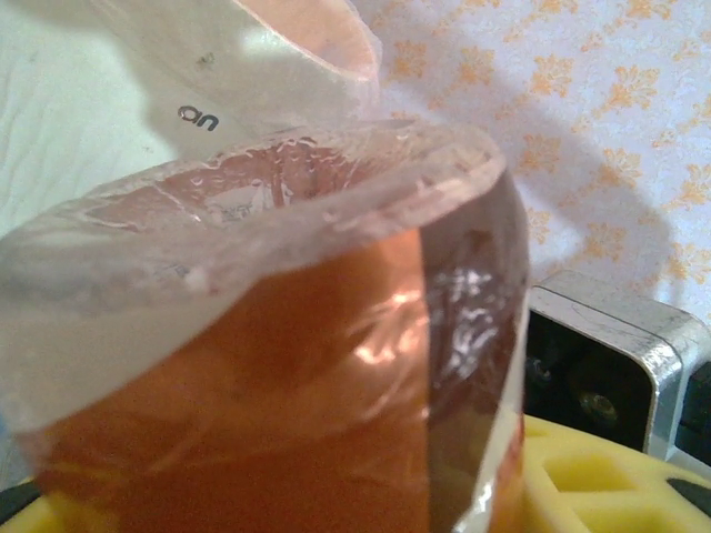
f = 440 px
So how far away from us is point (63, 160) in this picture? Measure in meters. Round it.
0.27m
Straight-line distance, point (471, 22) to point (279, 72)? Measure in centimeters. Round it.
44cm
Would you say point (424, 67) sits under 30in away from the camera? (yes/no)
Yes
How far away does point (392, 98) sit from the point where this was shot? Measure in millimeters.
625mm
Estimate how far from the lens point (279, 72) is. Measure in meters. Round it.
0.23m
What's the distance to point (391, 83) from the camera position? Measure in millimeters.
620mm
